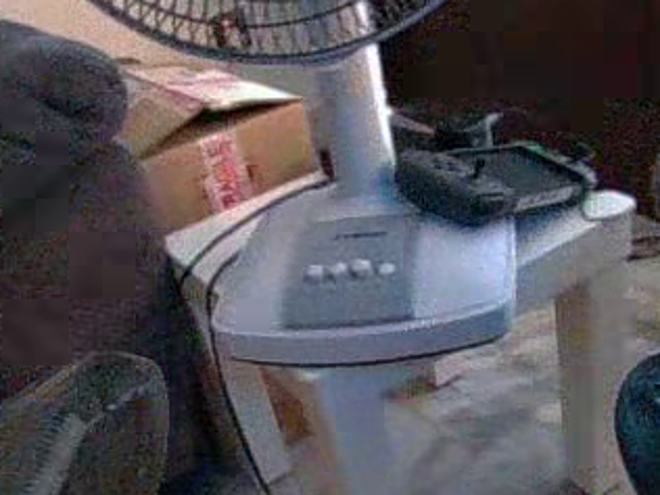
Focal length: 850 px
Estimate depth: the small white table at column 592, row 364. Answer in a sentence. In this image, the depth of the small white table at column 592, row 364 is roughly 806 mm.
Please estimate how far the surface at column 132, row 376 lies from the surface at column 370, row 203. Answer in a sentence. Taking depth into account, the surface at column 132, row 376 and the surface at column 370, row 203 are 626 mm apart.
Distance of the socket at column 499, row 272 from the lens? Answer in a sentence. I don't see any socket in this image.
